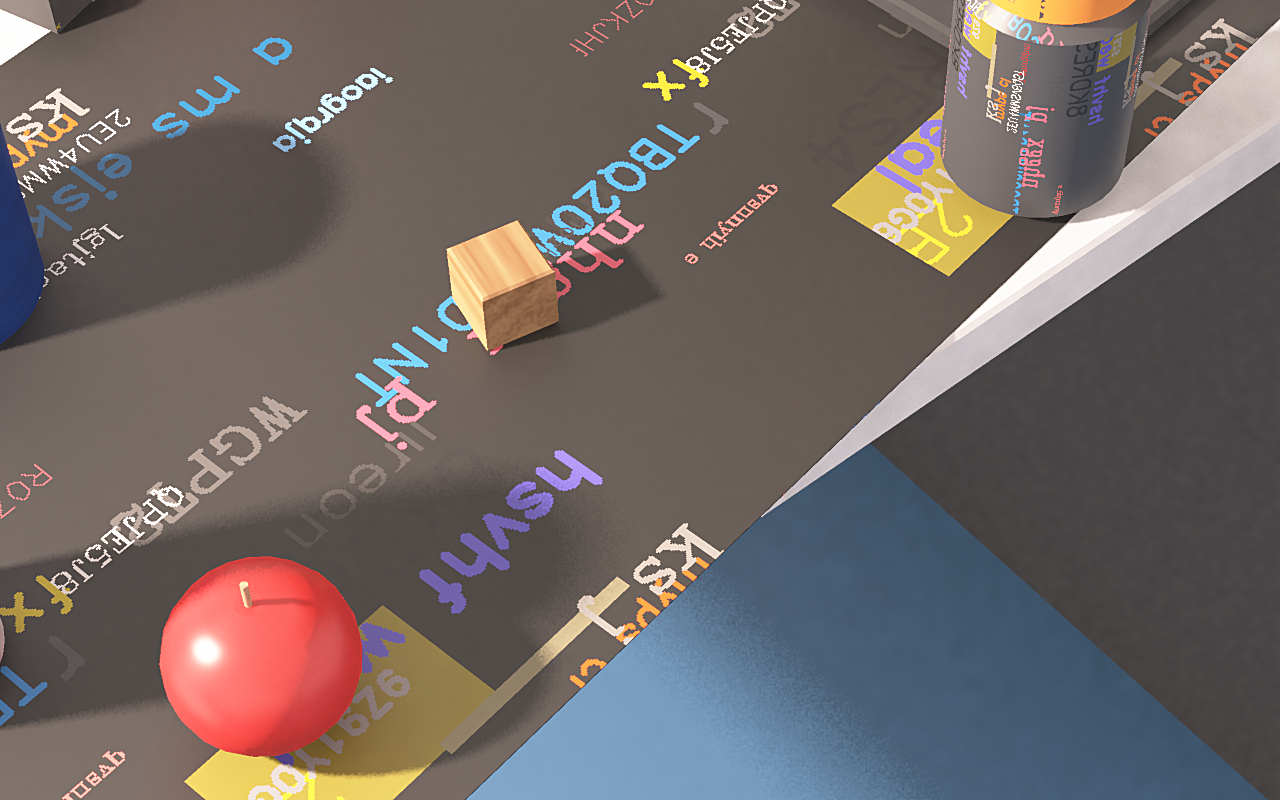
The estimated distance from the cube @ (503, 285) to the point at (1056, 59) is 201 millimetres.
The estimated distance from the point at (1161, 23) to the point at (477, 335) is 297 millimetres.
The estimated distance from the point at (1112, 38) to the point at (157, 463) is 350 millimetres.
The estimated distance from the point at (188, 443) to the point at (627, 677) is 940 millimetres.
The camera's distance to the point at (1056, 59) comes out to 852 millimetres.
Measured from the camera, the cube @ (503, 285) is 868 millimetres away.
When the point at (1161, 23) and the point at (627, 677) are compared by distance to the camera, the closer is the point at (1161, 23).
